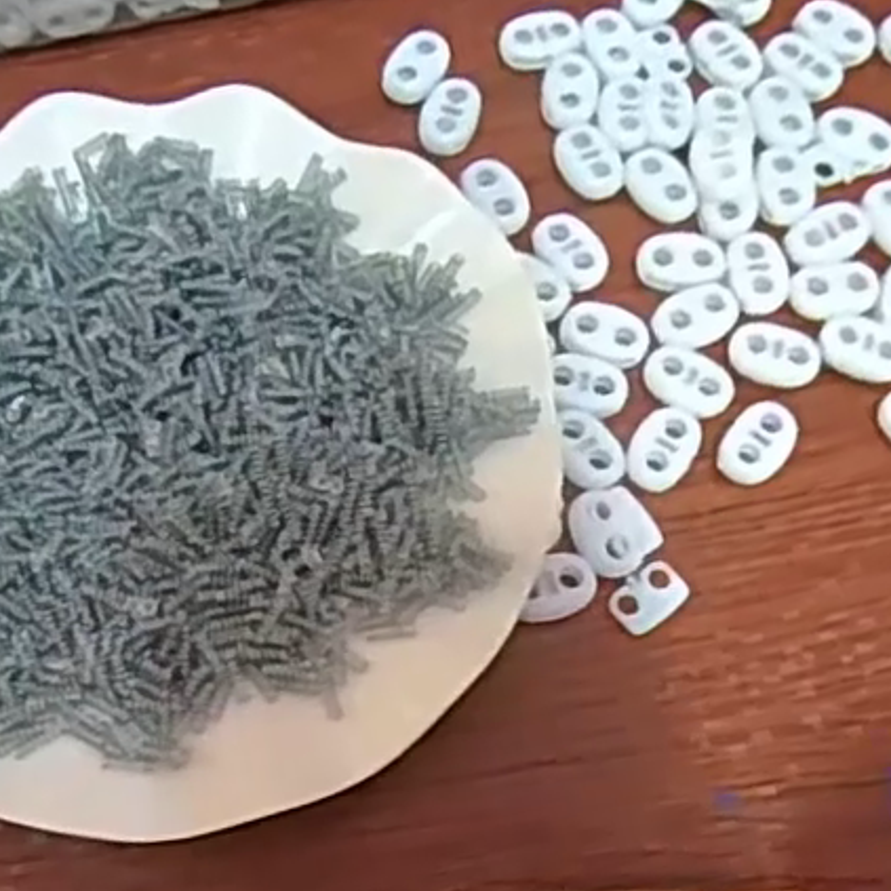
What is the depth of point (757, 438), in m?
0.299
